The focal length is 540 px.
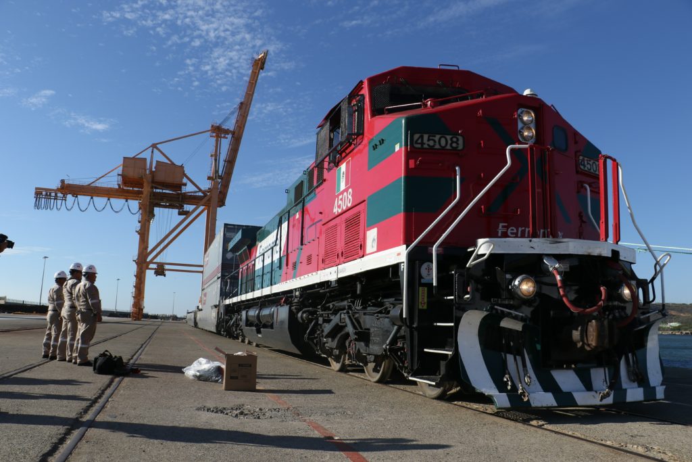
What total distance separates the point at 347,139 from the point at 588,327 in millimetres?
3443

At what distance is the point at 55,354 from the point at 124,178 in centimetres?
3050

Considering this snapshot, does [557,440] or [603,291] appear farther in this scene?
[603,291]

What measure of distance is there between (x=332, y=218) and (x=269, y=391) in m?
2.62

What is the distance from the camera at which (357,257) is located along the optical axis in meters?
6.43

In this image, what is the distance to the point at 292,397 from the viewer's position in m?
5.50

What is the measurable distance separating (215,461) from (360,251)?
3.59 meters

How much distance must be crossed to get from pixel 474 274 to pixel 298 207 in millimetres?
5637

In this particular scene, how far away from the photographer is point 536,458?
324 cm

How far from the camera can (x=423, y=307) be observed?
4.99 meters

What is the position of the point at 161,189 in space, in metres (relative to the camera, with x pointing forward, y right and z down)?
(37.69, -12.83, -2.92)

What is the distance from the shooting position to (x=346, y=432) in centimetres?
388

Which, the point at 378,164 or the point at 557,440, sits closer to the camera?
the point at 557,440

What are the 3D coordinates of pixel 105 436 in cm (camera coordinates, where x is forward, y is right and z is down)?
(347, -155, 132)

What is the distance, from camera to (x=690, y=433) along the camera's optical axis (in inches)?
160

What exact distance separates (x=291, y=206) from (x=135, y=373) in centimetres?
464

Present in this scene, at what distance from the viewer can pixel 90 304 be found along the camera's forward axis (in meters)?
7.48

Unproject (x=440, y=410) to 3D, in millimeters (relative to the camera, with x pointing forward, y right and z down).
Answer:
(4824, 846, 1597)

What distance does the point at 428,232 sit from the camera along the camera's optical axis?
5.17m

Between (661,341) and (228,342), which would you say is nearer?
(228,342)

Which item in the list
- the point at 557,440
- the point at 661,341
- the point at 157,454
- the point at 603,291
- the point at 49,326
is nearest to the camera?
the point at 157,454

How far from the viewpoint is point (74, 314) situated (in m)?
7.85

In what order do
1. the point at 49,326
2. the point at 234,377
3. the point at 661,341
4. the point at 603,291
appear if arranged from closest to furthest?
1. the point at 603,291
2. the point at 234,377
3. the point at 49,326
4. the point at 661,341
